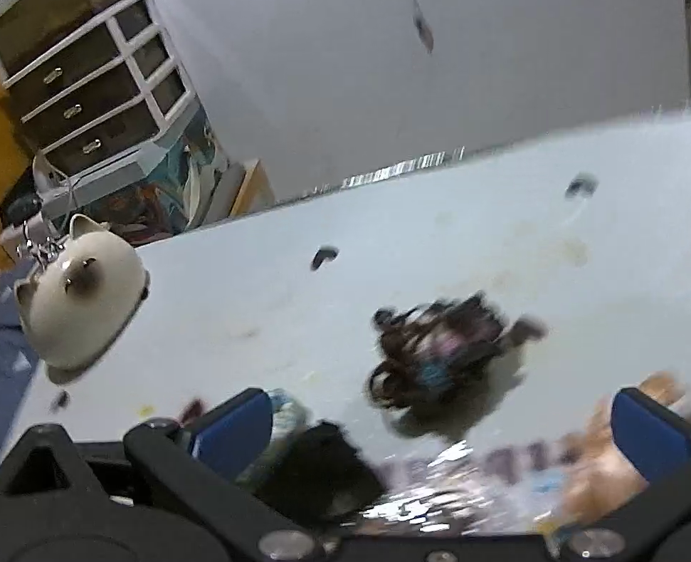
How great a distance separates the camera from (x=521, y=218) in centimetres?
45.6

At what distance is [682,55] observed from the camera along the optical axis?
93.3 centimetres

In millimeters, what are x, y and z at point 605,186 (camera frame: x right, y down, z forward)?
(237, -87, 439)

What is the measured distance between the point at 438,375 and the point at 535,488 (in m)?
0.095

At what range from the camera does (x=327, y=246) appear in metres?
0.540

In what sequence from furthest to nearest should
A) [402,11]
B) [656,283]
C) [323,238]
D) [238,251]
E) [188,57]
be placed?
1. [188,57]
2. [402,11]
3. [238,251]
4. [323,238]
5. [656,283]

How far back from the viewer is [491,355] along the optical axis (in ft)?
1.133

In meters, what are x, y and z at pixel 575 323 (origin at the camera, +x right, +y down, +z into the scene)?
(0.166, 0.032, 0.359)

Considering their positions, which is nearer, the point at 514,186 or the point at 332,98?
the point at 514,186

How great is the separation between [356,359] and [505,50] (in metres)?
0.869

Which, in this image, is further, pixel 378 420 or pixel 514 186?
pixel 514 186

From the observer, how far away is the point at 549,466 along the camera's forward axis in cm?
29.6

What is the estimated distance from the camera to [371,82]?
1115mm

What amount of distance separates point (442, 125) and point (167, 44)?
66.6 centimetres

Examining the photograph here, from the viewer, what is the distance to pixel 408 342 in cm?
35.0

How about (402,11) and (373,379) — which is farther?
(402,11)

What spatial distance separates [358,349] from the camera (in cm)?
42.7

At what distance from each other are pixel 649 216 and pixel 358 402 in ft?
0.944

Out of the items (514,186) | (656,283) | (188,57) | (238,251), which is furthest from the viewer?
(188,57)

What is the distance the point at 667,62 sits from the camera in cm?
95.2

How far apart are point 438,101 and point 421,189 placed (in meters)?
0.661

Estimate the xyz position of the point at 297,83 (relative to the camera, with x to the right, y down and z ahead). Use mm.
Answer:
(-119, -441, 1142)

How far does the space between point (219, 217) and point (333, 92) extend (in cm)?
37.7
